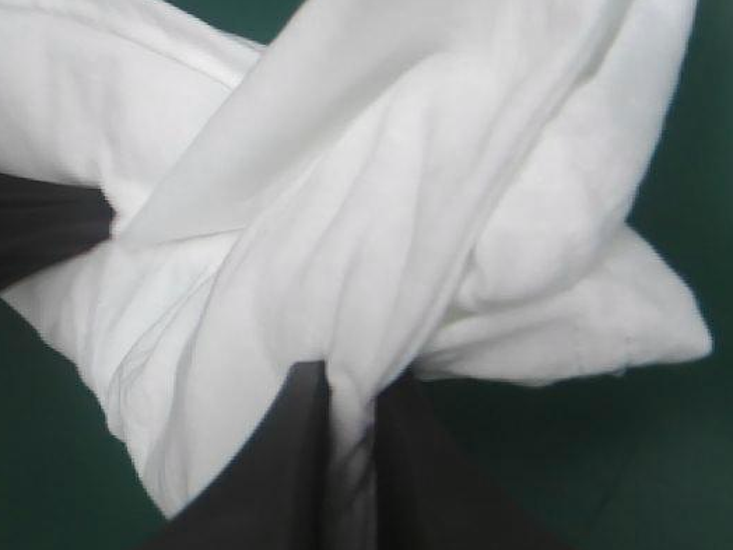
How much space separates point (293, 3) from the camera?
0.709 ft

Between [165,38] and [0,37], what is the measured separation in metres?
0.064

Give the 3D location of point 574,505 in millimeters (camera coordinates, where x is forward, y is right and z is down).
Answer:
(186, 53, 59)

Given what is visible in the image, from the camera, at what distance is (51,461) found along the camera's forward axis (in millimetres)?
311

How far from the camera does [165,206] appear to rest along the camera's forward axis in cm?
18.3

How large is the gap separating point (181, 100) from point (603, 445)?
15.0 centimetres

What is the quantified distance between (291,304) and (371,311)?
21mm

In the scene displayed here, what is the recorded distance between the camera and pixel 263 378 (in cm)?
13.2

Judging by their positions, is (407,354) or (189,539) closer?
(189,539)

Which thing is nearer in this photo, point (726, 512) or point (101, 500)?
point (726, 512)

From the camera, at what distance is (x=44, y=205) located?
21.4 cm

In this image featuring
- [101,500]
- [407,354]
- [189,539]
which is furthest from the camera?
[101,500]

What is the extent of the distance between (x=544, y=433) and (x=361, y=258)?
0.318ft

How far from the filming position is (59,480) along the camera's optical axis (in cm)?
30.9

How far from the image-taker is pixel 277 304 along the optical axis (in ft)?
0.429

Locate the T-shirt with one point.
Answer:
[386,181]

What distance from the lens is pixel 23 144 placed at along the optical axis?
23.1 cm

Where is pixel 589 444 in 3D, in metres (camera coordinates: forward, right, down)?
(0.182, 0.056, 0.043)
